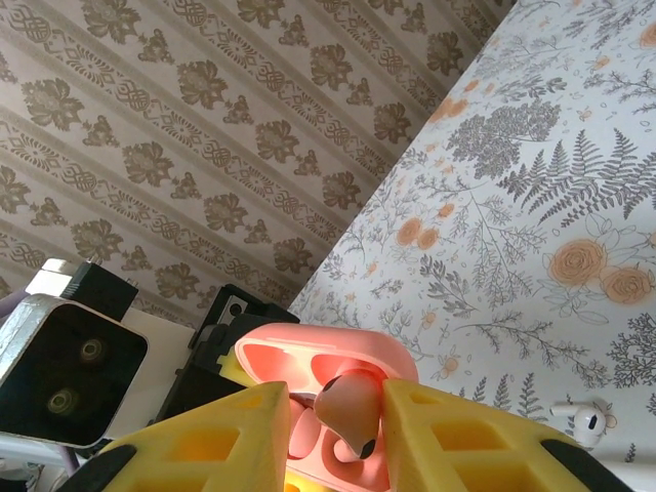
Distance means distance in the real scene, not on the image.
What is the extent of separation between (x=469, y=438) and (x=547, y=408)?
0.240m

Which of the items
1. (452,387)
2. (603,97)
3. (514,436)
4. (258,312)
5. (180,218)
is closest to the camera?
(514,436)

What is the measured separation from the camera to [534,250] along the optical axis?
0.339 meters

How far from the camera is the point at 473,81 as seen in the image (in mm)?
570

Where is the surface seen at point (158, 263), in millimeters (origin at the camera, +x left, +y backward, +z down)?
(279, -644, 29)

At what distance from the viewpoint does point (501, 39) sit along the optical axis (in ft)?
1.864

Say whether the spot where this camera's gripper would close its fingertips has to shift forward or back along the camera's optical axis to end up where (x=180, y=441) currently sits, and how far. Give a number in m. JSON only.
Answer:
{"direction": "back", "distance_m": 0.025}

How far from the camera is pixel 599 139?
34.7 centimetres

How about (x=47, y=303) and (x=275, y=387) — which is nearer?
(x=275, y=387)

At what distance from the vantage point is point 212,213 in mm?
643

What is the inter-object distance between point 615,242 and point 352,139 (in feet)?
1.477

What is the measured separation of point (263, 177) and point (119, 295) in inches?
20.05

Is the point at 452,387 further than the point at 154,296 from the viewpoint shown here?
No

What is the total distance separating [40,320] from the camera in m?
0.123

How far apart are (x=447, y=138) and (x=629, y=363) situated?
37.1 cm

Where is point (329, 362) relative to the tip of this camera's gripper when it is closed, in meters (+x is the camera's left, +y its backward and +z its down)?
(0.002, -0.010, -0.006)

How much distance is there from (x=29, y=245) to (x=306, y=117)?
0.456 meters

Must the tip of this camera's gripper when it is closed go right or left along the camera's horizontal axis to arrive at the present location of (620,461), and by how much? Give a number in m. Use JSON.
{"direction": "right", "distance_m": 0.161}

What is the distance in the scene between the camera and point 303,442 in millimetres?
109

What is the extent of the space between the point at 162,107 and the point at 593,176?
540 millimetres

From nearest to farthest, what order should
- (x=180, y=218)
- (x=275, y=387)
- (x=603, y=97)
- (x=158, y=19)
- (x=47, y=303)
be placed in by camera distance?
(x=275, y=387), (x=47, y=303), (x=603, y=97), (x=158, y=19), (x=180, y=218)

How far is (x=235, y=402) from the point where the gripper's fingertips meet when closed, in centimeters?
2.5

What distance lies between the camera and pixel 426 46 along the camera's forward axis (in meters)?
0.649

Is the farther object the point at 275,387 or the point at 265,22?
the point at 265,22

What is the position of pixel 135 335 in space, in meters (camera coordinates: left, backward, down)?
(0.073, -0.149, 0.034)

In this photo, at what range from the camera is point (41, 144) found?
1.784ft

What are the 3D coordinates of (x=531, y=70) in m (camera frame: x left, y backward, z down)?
(-0.241, -0.475, -0.211)
